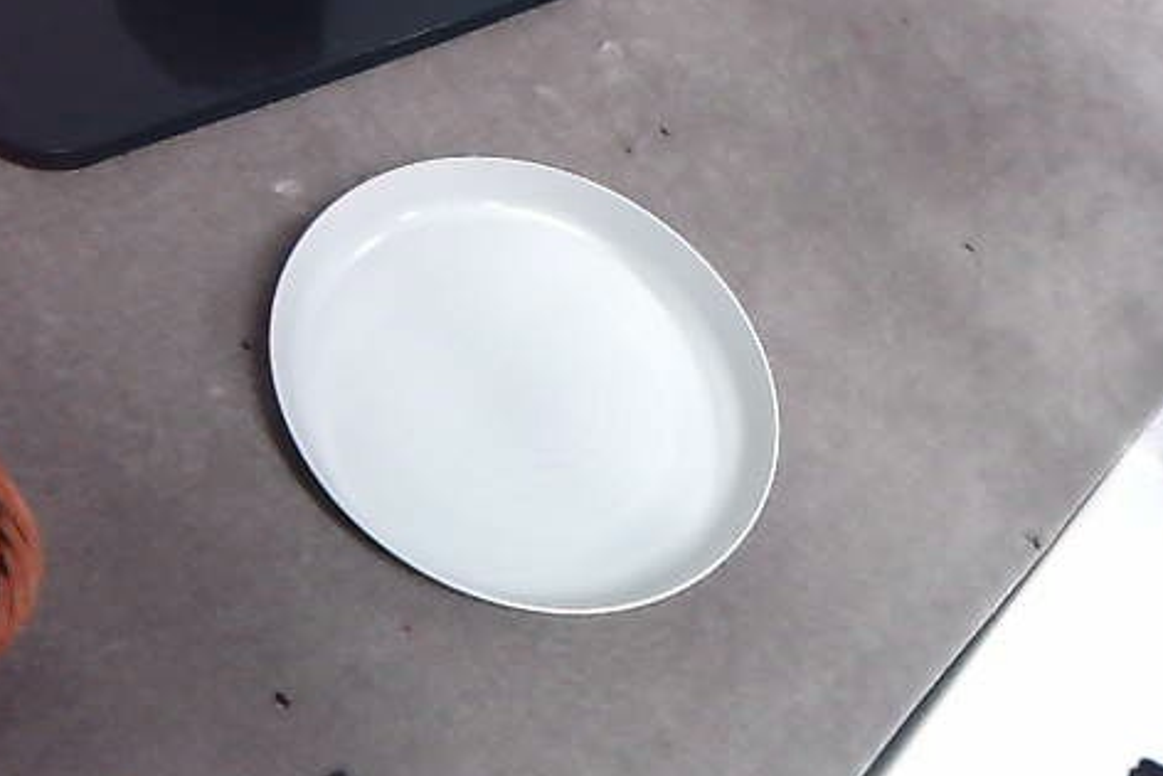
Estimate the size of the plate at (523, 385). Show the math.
Actual size ≈ 18.9 cm
Opposite edges: (286, 266), (762, 504)
Size in pixels = √((762 − 286)² + (504 − 266)²) = 532 px
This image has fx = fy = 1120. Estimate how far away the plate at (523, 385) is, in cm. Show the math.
Distance = focal length × actual size / size in pixels = 1120 × 18.9 / 532 = 39.8 cm
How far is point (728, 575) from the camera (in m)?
0.429
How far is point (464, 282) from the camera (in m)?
0.424
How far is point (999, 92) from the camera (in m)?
0.638
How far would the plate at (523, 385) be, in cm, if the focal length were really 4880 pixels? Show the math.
Distance = focal length × actual size / size in pixels = 4880 × 18.9 / 532 = 173.4 cm
